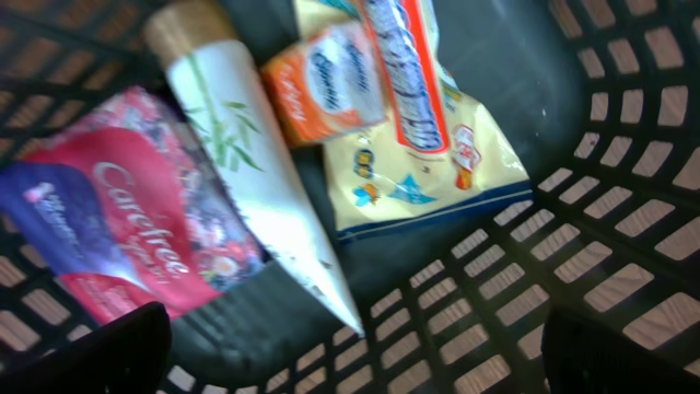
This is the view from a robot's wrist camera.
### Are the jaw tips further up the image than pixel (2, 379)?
Yes.

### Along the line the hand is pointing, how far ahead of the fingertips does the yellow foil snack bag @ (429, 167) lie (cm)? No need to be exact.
I'd say 14 cm.

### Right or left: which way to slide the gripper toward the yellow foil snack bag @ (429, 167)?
It's right for the yellow foil snack bag @ (429, 167).

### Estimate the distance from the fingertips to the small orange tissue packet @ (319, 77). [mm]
140 mm away.

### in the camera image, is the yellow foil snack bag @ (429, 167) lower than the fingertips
No.

